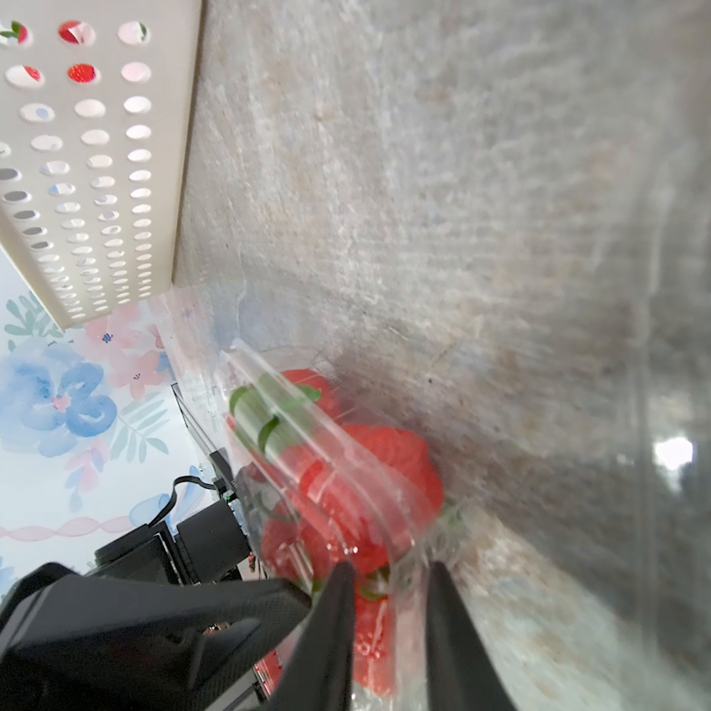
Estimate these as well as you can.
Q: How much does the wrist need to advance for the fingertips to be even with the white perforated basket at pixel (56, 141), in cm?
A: I'd say 10.2 centimeters.
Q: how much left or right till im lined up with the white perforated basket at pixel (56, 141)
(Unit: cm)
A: Estimate: 12.8 centimeters to the left.
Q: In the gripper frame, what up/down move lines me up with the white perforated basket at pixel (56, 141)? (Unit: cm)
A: It's 8.8 centimeters up in the gripper's frame.
